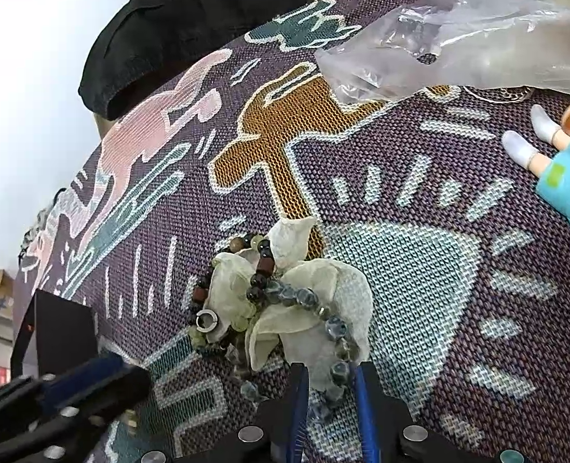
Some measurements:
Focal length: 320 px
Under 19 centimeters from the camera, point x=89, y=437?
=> Yes
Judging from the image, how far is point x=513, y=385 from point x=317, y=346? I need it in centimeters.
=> 8.3
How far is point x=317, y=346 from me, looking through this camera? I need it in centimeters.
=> 13.1
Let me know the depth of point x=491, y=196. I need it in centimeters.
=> 12.4
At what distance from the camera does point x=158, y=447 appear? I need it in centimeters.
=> 14.9
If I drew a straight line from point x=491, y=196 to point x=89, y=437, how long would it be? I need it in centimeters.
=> 19.8
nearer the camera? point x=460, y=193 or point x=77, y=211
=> point x=460, y=193
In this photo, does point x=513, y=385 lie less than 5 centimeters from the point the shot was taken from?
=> No
